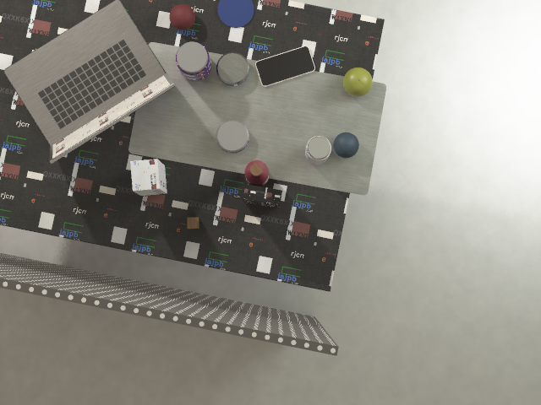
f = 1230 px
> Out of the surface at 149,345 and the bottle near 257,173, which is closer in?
bottle near 257,173
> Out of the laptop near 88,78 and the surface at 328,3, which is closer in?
laptop near 88,78
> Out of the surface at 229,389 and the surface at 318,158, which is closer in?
surface at 318,158
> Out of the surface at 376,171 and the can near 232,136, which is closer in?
can near 232,136
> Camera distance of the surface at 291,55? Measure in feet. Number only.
10.5
